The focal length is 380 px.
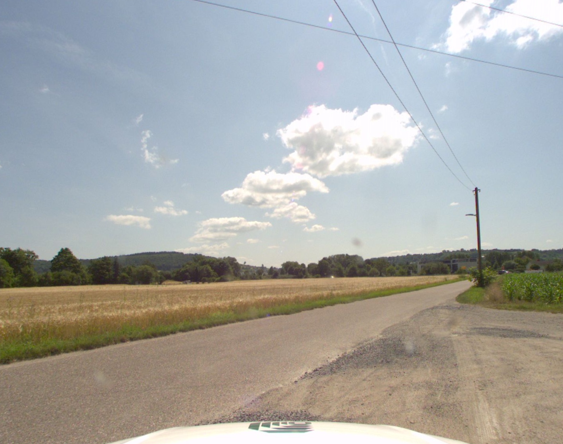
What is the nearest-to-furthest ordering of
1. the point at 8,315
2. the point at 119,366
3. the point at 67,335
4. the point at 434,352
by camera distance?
the point at 119,366 → the point at 434,352 → the point at 67,335 → the point at 8,315

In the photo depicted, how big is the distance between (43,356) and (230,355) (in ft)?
11.4

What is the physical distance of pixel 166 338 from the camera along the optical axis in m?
9.01

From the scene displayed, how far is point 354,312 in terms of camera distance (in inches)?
561

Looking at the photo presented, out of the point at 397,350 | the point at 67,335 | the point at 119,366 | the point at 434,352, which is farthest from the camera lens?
the point at 67,335

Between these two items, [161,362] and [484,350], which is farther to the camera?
[484,350]

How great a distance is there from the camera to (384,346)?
25.0 ft

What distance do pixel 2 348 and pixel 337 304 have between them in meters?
14.6

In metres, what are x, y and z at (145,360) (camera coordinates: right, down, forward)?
(-2.40, 2.41, 6.46)

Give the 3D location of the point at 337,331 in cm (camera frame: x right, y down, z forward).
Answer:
(145, 282, 967)

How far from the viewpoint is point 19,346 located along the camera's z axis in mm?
6767

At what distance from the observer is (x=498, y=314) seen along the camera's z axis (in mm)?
12584

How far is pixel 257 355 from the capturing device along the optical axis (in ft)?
22.1

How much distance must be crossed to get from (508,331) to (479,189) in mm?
26088

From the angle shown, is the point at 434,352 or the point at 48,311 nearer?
the point at 434,352

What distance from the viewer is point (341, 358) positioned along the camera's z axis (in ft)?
21.9

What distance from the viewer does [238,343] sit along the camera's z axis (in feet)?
26.3

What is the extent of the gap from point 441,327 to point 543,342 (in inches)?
101

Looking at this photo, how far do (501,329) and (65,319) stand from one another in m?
10.9

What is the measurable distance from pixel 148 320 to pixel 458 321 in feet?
30.0

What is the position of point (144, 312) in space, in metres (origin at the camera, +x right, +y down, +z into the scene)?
(-4.01, 2.63, 10.94)

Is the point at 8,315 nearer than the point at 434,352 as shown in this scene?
No

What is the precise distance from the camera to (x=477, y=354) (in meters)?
6.55
